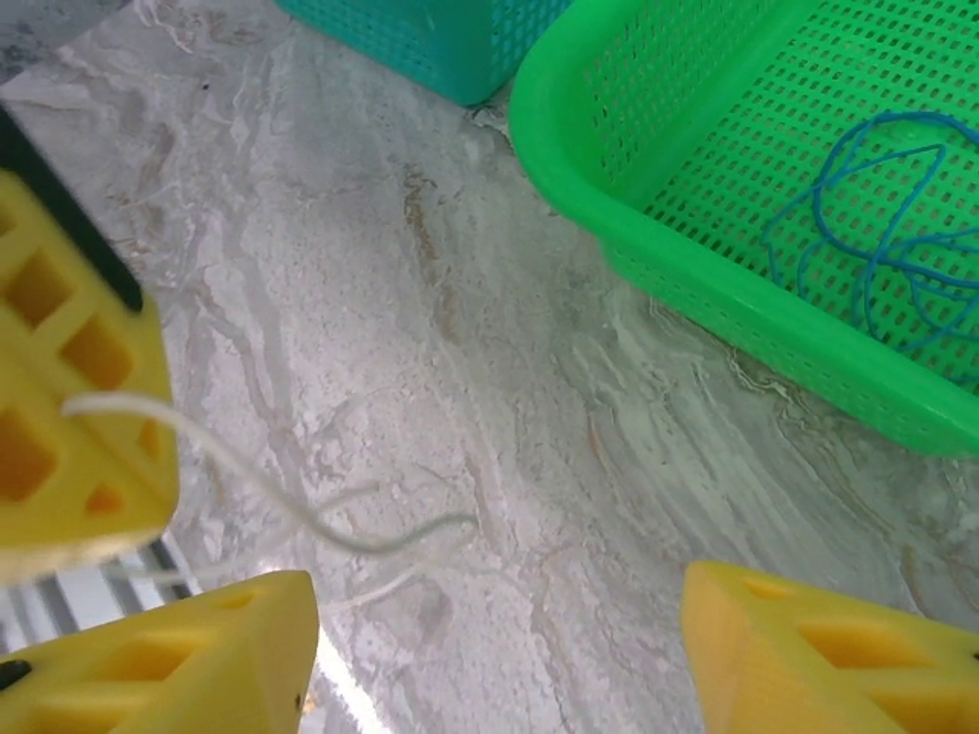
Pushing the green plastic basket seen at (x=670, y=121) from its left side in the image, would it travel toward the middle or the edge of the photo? the edge
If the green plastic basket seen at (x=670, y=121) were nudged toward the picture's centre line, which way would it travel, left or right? left
